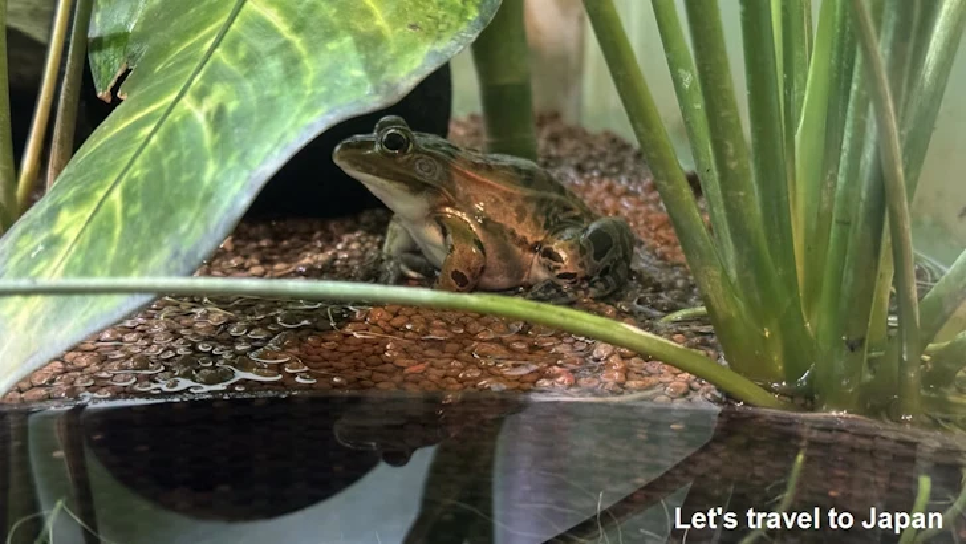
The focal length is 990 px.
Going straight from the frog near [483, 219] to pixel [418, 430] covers 2.8 in.
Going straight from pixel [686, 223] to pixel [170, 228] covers 3.0 in.
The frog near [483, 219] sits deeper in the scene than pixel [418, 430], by 2.4 in.
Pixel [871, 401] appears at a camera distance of 5.6 in.
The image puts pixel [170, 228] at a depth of 4.1 in.
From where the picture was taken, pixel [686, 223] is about 5.8 in away.
